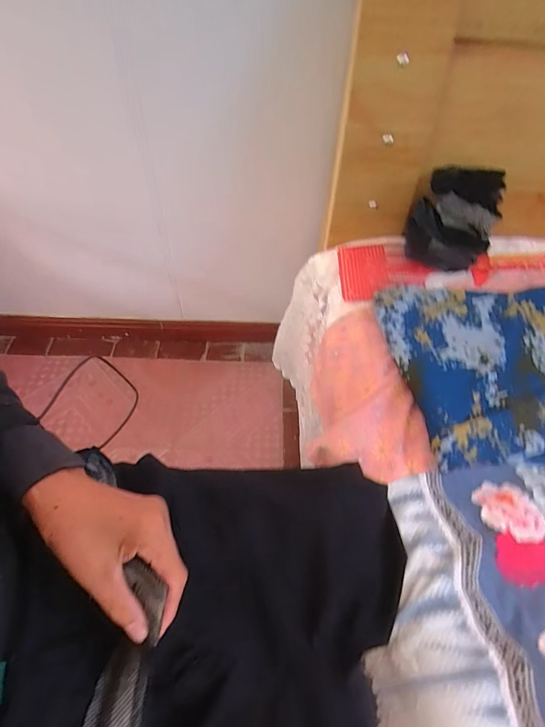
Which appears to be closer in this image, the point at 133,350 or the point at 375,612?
the point at 375,612

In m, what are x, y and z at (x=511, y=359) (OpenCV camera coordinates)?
(0.382, -0.007, 0.633)

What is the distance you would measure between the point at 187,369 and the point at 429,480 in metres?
0.846

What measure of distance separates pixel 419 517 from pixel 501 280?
1.533ft

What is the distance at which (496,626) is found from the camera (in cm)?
46.0

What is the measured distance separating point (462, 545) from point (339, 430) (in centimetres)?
22.2

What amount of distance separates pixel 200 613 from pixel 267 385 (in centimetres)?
82.3

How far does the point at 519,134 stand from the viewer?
63.7cm

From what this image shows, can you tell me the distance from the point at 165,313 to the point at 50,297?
36.9 cm

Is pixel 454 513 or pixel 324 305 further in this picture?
pixel 324 305

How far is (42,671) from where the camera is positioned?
0.330m

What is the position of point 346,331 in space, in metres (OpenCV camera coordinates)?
(0.133, -0.058, 0.717)

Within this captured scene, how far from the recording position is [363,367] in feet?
2.214

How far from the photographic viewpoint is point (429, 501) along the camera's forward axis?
551 millimetres

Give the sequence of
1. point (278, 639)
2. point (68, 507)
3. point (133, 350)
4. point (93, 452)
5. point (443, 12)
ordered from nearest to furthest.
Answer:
1. point (68, 507)
2. point (278, 639)
3. point (93, 452)
4. point (443, 12)
5. point (133, 350)

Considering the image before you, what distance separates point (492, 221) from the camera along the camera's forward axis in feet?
2.120

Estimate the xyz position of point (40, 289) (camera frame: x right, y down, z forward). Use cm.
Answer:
(-71.8, -23.0, 122.9)

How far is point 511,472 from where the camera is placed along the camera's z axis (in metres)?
0.569

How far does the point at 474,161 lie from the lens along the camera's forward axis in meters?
0.681

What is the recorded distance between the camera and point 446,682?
0.428m

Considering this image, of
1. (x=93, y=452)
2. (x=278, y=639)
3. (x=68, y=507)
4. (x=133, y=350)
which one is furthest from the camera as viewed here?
(x=133, y=350)

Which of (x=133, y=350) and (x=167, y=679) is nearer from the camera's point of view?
(x=167, y=679)

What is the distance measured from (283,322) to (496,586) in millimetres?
685
